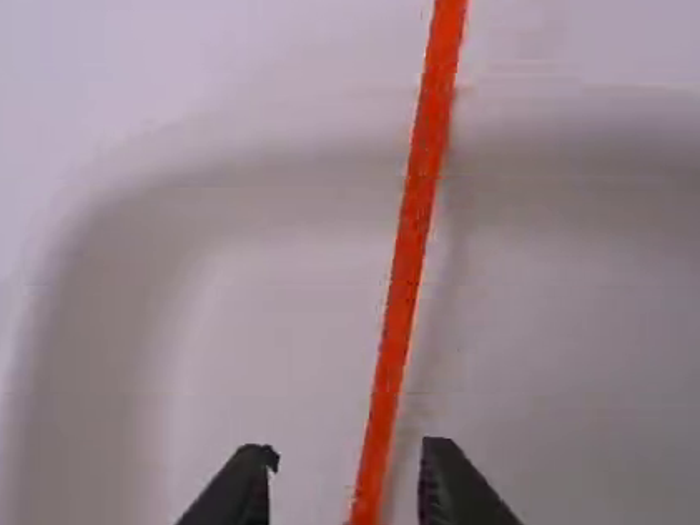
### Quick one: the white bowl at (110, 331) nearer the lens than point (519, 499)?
Nope.

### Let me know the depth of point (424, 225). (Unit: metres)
0.156 m.

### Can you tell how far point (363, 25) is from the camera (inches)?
7.2 in.

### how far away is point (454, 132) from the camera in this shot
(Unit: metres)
0.127 m.

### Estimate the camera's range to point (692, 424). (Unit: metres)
0.131 m.

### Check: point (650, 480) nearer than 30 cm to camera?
Yep.

